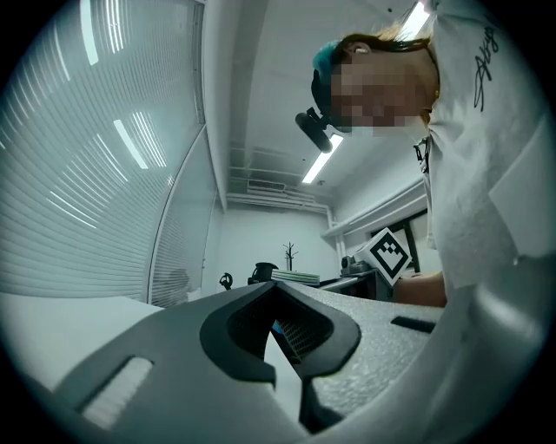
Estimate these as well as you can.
From the lens, the spot at (263, 168) is about 3.31 meters away.
Along the camera's viewing axis, the spot at (168, 242) is 0.75 meters out.
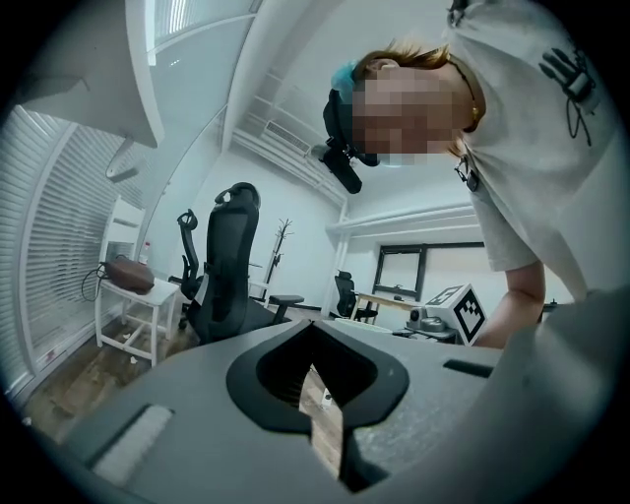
From the lens, the spot at (213, 201) is about 2.31 meters away.
Along the camera's viewing axis, the spot at (373, 267) is 3.12 meters out.
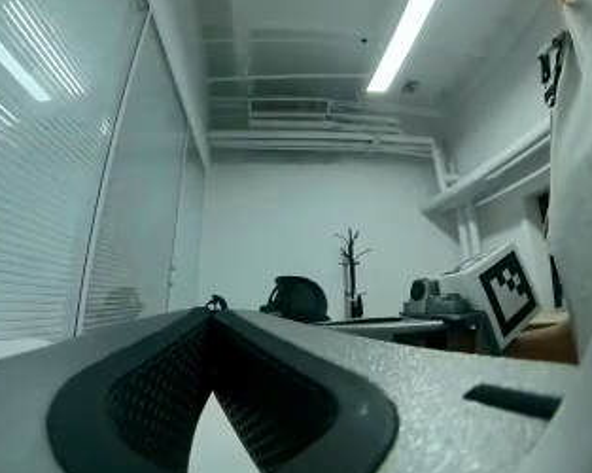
From the lens, the spot at (301, 193) is about 3.72 meters away.
Along the camera's viewing axis, the spot at (86, 309) is 0.81 meters out.
